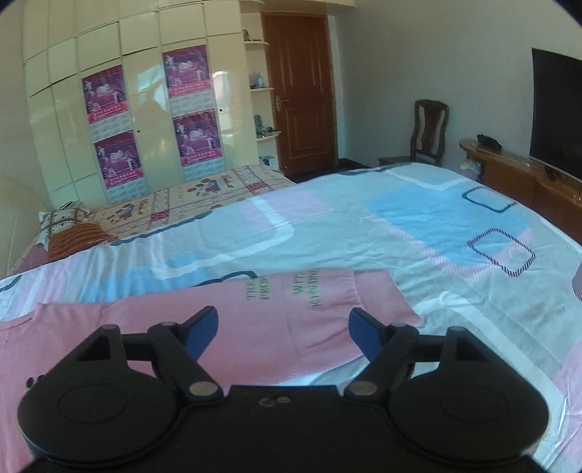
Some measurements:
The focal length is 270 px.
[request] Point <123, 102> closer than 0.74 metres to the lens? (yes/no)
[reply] no
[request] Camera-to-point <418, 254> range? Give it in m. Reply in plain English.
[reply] It's about 0.35 metres away.
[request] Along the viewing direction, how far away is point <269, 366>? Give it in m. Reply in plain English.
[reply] The camera is 0.24 metres from point <269, 366>.
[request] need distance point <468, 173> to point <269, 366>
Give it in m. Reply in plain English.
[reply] 1.86 metres
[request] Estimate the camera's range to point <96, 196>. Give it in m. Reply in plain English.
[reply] Point <96, 196> sits about 1.99 metres away.
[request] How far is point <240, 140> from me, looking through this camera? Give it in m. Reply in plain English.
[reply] Roughly 2.40 metres.
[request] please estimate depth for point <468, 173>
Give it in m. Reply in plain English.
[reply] Point <468, 173> sits about 1.48 metres away.
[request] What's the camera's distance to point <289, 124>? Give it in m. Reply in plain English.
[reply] Roughly 2.95 metres.
